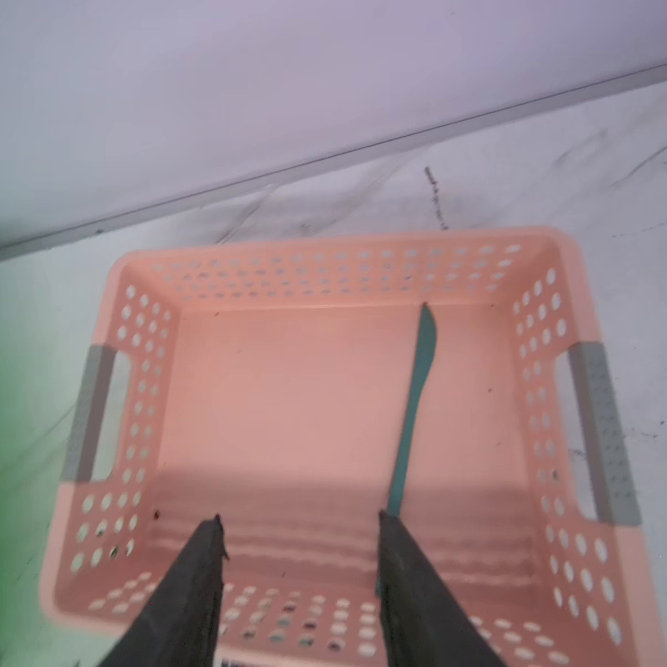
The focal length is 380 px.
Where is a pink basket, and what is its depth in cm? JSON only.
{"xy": [240, 413], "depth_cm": 29.4}
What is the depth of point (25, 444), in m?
0.321
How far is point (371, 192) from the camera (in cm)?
34.1
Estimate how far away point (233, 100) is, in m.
0.312
